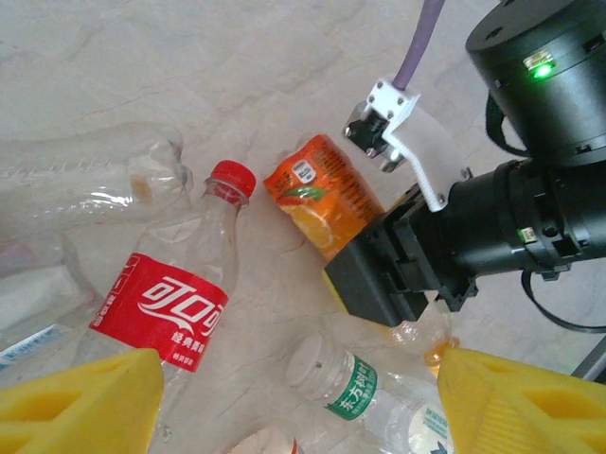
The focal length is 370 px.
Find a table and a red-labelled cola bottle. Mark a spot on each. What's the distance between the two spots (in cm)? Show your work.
Table: pixel (275, 284), depth ≈ 27.9 cm
Red-labelled cola bottle: pixel (175, 303), depth ≈ 19.1 cm
Offset across the image ≈ 4.6 cm
Depth offset = 27.9 − 19.1 = 8.8 cm
Total distance = √(offset across the image² + depth offset²) = √(4.6² + 8.8²) = 9.9 cm
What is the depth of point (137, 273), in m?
0.198
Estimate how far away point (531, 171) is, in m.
0.174
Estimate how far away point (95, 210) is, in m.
0.211
